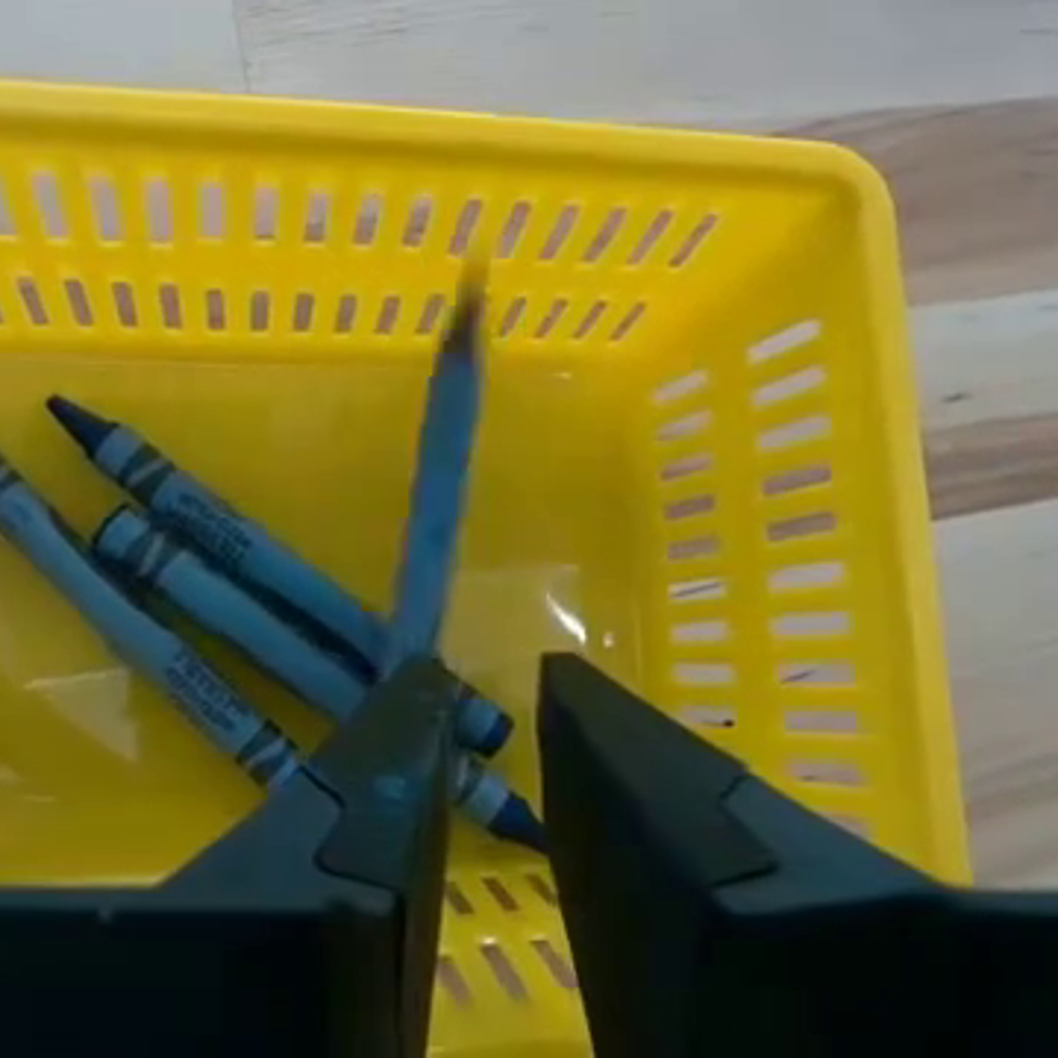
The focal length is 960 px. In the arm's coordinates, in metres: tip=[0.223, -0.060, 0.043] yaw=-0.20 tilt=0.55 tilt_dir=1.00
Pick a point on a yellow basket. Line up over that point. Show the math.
Yellow basket: pixel (204, 383)
Where the gripper would land: (404, 698)
Gap right in the image: about -0.035 m
Gap up in the image: about 0.053 m
Image right, in the arm's axes = (cos(yaw), sin(yaw)) = (cos(-0.20), sin(-0.20)) = (0.980, -0.199)
Image up, in the arm's axes = (-sin(yaw), cos(yaw)) = (0.199, 0.980)
Move = gap right * image right + gap up * image up = -0.035 * (0.980, -0.199) + 0.053 * (0.199, 0.980) = (-0.024, 0.059) m
New position = tip + move = (0.223, -0.060) + (-0.024, 0.059) = (0.199, -0.001) m
Length of the move = sqrt((-0.024)^2 + 0.059^2) = 0.064 m
Lined up before the move (within 0.02 m)? 0.064 >= 0.02, so no
